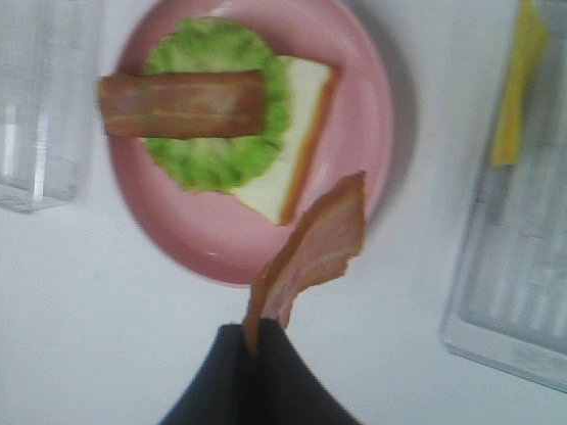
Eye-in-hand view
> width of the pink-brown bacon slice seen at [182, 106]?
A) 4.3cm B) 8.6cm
A
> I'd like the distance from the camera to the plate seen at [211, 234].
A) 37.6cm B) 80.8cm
A
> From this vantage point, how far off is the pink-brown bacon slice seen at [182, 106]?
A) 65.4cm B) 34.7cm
B
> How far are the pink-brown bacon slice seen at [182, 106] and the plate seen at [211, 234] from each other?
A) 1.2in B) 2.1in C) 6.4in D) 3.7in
D
